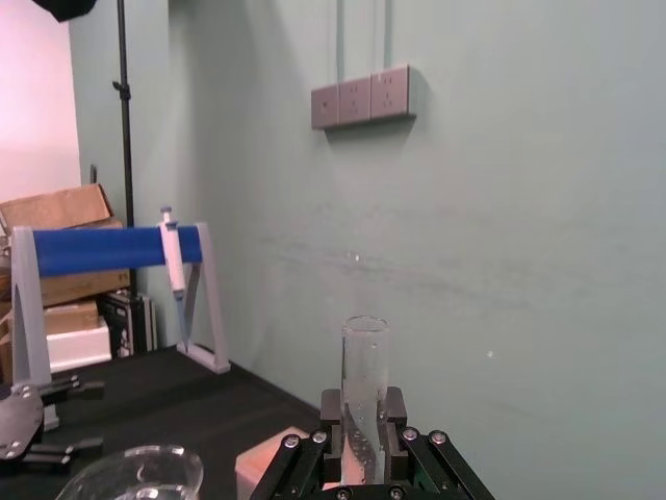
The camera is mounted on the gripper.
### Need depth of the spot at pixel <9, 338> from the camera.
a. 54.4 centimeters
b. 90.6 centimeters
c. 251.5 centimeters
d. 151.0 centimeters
d

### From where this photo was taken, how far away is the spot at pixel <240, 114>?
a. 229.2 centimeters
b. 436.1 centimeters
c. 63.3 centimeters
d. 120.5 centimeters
d

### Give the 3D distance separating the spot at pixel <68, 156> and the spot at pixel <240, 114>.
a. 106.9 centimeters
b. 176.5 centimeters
b

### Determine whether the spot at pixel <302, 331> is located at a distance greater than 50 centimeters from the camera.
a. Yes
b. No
a

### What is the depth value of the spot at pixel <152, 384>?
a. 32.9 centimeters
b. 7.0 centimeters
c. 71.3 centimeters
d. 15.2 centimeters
c

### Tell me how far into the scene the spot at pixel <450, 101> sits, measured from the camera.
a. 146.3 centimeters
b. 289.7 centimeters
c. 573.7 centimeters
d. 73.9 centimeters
d

